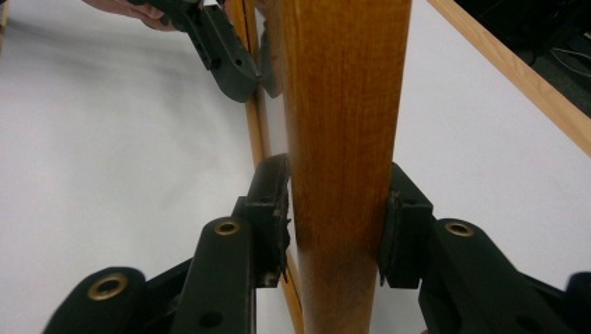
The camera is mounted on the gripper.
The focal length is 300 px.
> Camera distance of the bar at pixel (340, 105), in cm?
6.2 cm
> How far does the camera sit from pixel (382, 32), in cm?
5.5 cm
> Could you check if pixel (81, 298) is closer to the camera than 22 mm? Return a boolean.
false
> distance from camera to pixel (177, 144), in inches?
9.7 in
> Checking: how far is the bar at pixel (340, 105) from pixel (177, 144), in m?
0.212 m
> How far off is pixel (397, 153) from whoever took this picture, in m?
0.267 m
